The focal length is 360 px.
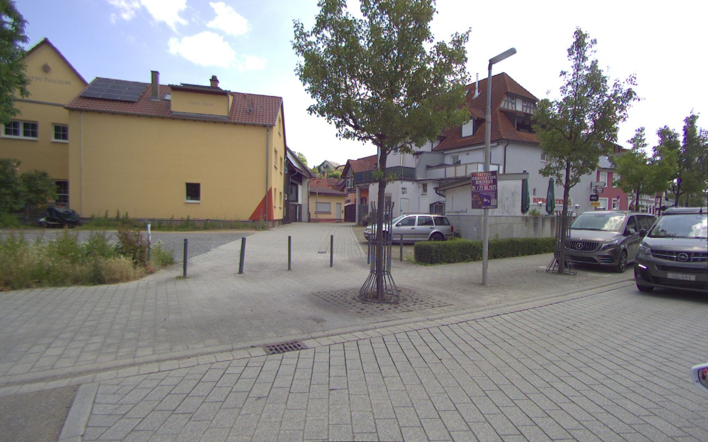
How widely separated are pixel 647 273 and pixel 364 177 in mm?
27396

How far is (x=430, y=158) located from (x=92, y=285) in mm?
29159

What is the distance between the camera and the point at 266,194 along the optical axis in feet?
80.2

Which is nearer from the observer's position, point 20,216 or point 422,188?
point 20,216

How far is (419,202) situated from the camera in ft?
105

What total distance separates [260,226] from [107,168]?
31.5 ft

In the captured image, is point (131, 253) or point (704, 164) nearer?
point (131, 253)

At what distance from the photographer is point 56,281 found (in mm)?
7571

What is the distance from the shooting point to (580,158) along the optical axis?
10028 mm

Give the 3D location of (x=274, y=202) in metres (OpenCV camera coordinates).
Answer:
(-6.17, -1.51, 27.12)

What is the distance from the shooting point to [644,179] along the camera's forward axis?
48.3 ft

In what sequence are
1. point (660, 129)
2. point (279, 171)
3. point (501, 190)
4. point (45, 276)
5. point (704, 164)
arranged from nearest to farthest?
point (45, 276) < point (501, 190) < point (704, 164) < point (660, 129) < point (279, 171)

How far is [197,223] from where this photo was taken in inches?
884

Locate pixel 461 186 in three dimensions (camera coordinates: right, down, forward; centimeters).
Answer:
(493, -169, 1712)

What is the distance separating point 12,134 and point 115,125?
8905 millimetres

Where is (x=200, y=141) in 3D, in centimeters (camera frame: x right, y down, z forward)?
(-996, -507, 2319)

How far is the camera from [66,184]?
25.7m

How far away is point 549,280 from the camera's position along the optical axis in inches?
366

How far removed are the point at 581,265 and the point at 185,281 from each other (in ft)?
40.1

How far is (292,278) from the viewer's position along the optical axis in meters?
8.63

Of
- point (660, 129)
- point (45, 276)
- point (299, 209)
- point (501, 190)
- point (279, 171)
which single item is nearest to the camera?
point (45, 276)

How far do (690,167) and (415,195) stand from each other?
18.2 m

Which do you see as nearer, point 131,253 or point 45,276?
point 45,276
